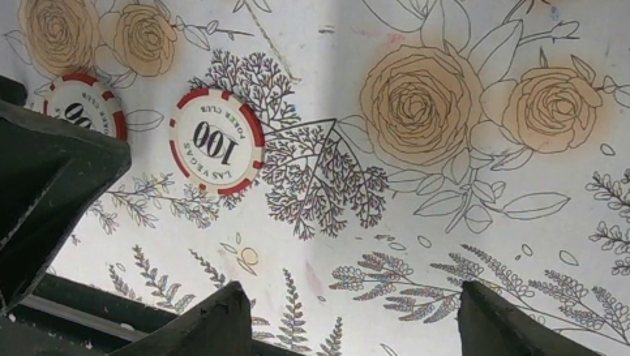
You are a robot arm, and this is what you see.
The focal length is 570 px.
So how far away from us is the spot at (449, 239) in this picture?
a. 119 millimetres
b. 191 millimetres
Answer:
b
Distance of the spot at (438, 300) from camera < 300 millimetres?
a. No
b. Yes
Answer:
b
I want to know how far the spot at (191, 116) is from the spot at (534, 275).
a. 222 millimetres
b. 83 millimetres
c. 136 millimetres
d. 51 millimetres
Answer:
c
is the spot at (191, 116) behind the spot at (534, 275) depth-wise
a. Yes
b. No
Answer:
a
What's the distance from my viewpoint to the spot at (421, 88)?
a. 362 millimetres
b. 182 millimetres
c. 91 millimetres
d. 722 millimetres
Answer:
b
How far into the scene is the spot at (245, 132), counting from the camera?
a. 208 millimetres
b. 149 millimetres
Answer:
a
